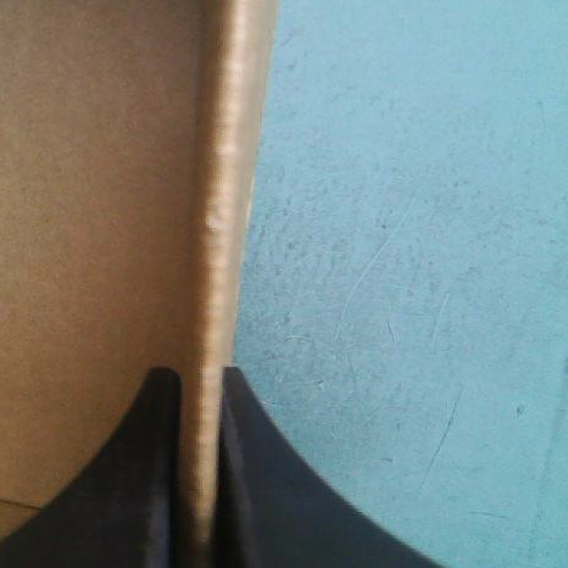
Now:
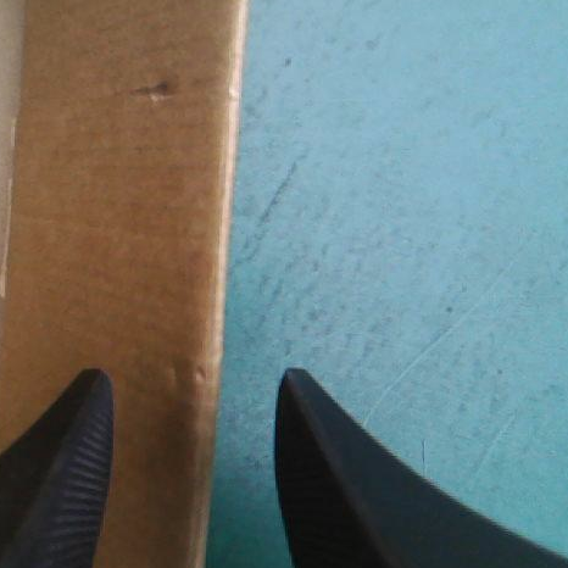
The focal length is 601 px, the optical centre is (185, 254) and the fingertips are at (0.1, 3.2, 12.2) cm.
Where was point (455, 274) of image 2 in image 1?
[382, 203]
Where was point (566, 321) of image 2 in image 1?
[469, 221]
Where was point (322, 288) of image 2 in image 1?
[292, 226]
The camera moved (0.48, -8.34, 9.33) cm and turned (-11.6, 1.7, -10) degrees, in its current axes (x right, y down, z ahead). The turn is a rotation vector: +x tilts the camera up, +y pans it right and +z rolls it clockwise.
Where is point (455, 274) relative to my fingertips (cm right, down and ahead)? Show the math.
In image 1: (382, 203)
Lens distortion: small
Without the rotation = (382, 203) rotated by (11.6, -1.7, 10) degrees = (385, 113)
Parallax in y = 113 - 274 = -161 px
Pixels from centre = 113 - 254 = -141 px
Depth = (focal length * move down - pixels from centre * move ahead) / parallax = (601 * (-8.34) - (-141) * 9.33) / (-161) = (-5012.34 - (-1315.53)) / (-161) = -3696.81 / (-161) = 23.0 cm
Right of the camera = (x - centre x) * depth / focal length = (455 - 185) * 23.0 / 601 = 10.3 cm
Down from the camera = (y - centre y) * depth / focal length = (274 - 254) * 23.0 / 601 = 0.8 cm
From the fingertips = (right, down, depth) - fingertips = (10.3, 0.8, 23.0) - (0.1, 3.2, 12.2) = (10.2, -2.4, 10.8) cm
Between the fingers? no
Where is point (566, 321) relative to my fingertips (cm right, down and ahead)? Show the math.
In image 1: (469, 221)
Lens distortion: small
Without the rotation = (469, 221) rotated by (11.6, -1.7, 10) degrees = (466, 148)
Parallax in y = 148 - 321 = -173 px
Pixels from centre = 148 - 254 = -106 px
Depth = (focal length * move down - pixels from centre * move ahead) / parallax = (601 * (-8.34) - (-106) * 9.33) / (-173) = (-5012.34 - (-988.98)) / (-173) = -4023.36 / (-173) = 23.3 cm
Right of the camera ~ 14.6 cm
Down from the camera ~ 2.5 cm
From the fingertips = (right, down, depth) - fingertips = (14.6, 2.5, 23.3) - (0.1, 3.2, 12.2) = (14.5, -0.7, 11.1) cm
Between the fingers? no
